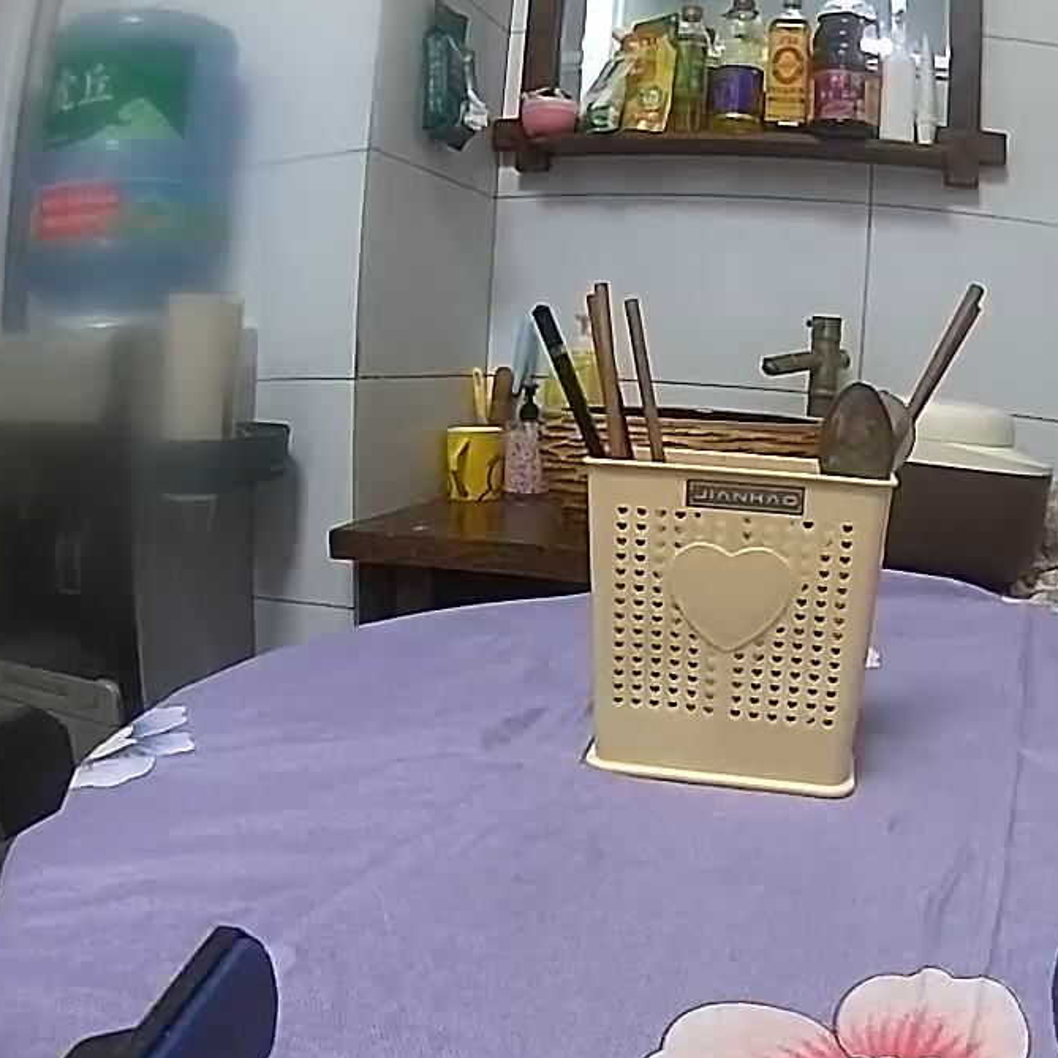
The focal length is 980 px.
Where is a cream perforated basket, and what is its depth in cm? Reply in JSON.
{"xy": [734, 622], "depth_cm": 44.8}
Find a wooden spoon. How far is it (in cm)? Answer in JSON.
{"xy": [861, 429], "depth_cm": 42.9}
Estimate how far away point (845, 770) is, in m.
0.466
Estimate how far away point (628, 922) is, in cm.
35.3
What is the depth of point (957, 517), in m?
0.943
